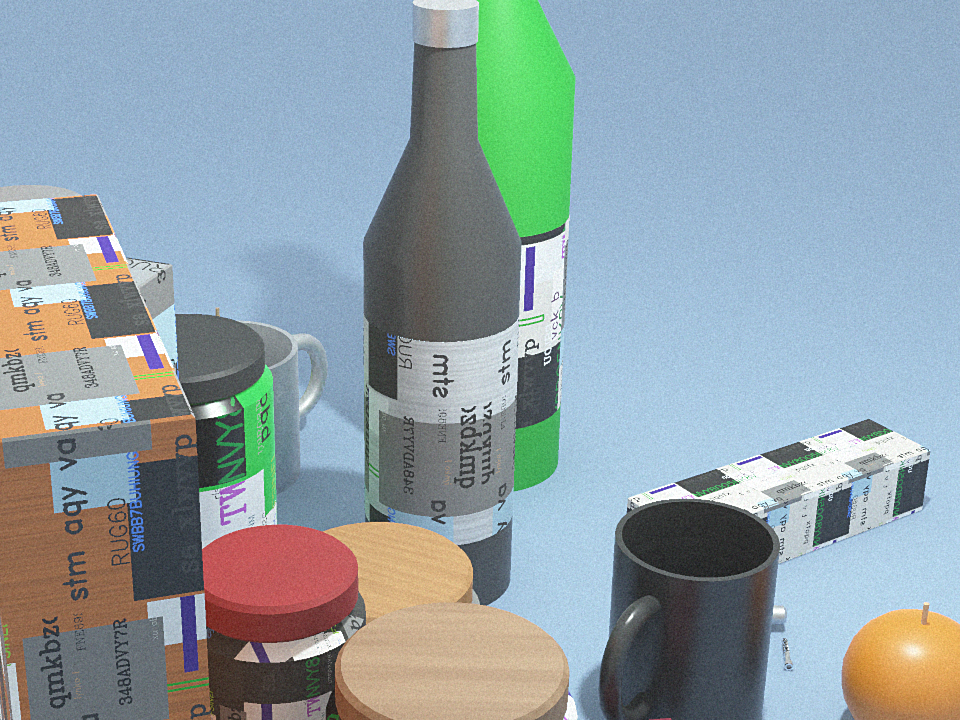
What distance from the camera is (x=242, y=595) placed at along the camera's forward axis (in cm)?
60.2

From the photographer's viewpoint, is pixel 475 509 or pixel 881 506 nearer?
pixel 475 509

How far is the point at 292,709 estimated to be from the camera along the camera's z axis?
610 millimetres

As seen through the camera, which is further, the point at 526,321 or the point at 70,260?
the point at 526,321

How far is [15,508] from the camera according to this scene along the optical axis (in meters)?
0.448

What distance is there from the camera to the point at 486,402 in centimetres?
83.1

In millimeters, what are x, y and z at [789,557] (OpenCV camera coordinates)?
(166, 106, 927)

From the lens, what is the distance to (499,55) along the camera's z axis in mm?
895

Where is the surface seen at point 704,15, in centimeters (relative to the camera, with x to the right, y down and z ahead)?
(27.2, -41.8, 210.1)

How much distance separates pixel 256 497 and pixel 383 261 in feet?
0.466

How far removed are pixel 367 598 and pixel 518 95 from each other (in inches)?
12.18

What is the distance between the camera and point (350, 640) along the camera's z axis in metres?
0.588

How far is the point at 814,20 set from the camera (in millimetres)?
2089

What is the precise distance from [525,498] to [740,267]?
0.411 meters

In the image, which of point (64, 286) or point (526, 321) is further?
point (526, 321)

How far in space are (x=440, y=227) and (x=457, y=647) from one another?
0.263m

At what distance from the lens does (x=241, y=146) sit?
1580 millimetres
